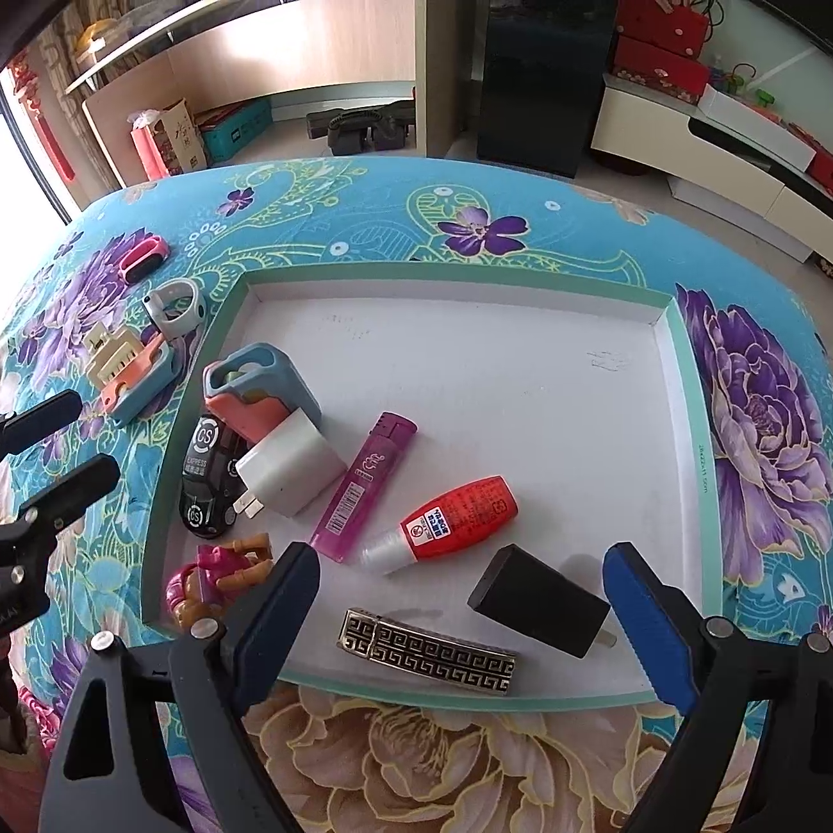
Which direction, right or left in the image, do you nudge the red bottle @ <468, 513> to move it nearer the black toy car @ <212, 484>?
Left

To tow the black toy car toward the nearer side edge of the picture, do you pull it right?
No

